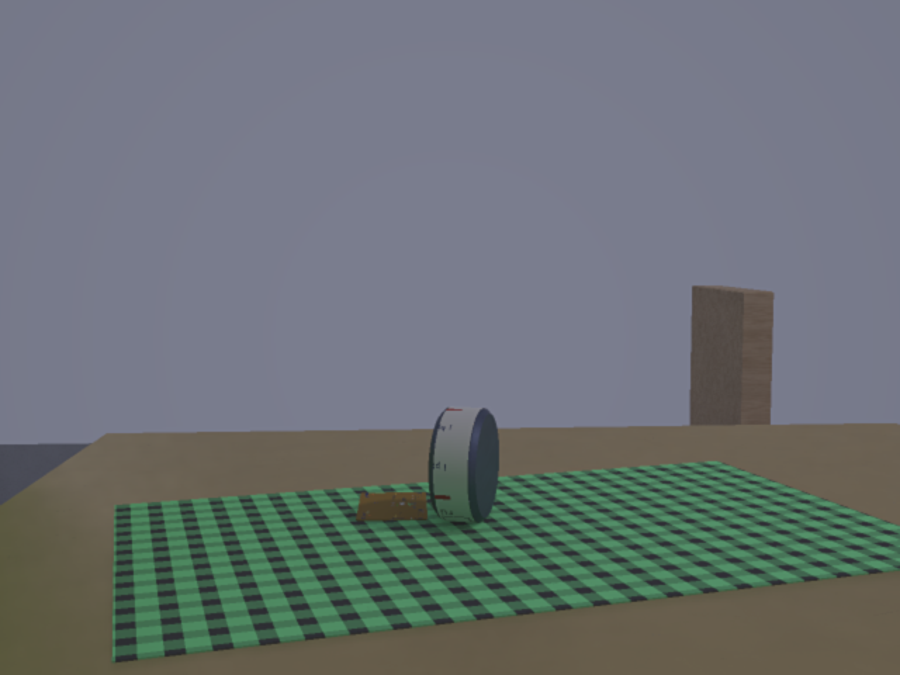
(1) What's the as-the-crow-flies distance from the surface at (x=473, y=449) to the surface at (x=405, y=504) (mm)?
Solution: 115
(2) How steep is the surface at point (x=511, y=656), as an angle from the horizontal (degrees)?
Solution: 0
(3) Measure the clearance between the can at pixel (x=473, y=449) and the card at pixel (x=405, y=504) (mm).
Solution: 11
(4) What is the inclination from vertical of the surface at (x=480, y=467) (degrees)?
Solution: 0
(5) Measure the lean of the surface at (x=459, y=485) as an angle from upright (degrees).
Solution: 9
